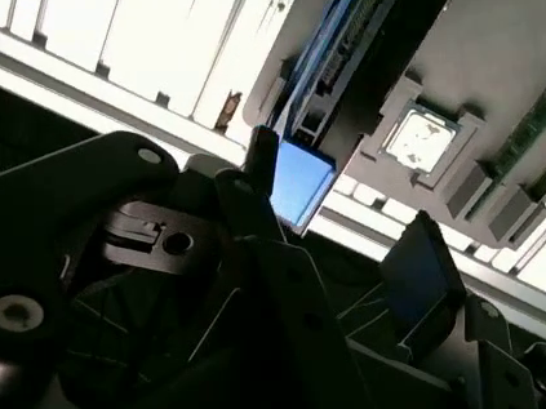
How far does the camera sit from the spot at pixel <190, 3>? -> I'd say 30.4cm.
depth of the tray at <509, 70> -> The camera is 29.8cm from the tray at <509, 70>.
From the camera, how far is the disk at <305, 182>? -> Around 17.5cm.
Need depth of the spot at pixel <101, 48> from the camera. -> About 32.0cm.
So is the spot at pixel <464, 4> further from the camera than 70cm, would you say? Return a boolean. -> False
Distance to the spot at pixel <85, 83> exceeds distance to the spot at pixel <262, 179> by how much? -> About 20.4cm.
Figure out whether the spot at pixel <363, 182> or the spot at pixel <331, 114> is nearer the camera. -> I'd say the spot at pixel <331, 114>.
